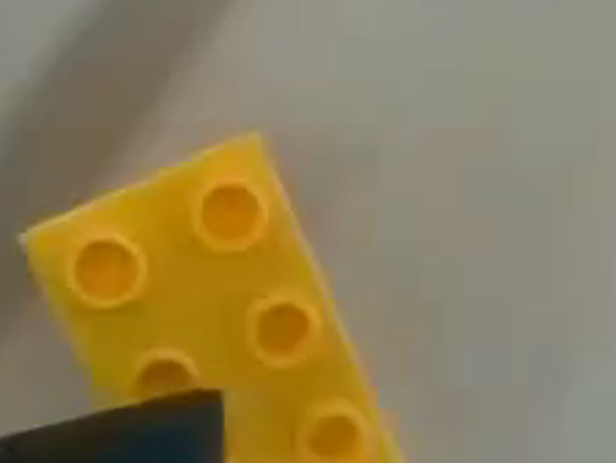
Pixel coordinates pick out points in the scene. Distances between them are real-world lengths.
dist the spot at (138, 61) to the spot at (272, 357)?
Approx. 4.9 centimeters.
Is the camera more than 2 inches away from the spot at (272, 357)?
Yep.
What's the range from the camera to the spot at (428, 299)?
Approx. 14.9 centimeters.
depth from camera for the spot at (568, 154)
Approx. 15.2 centimeters.
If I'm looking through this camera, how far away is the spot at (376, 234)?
Approx. 14.6 centimeters.
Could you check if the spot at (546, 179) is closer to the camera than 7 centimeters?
Nope.
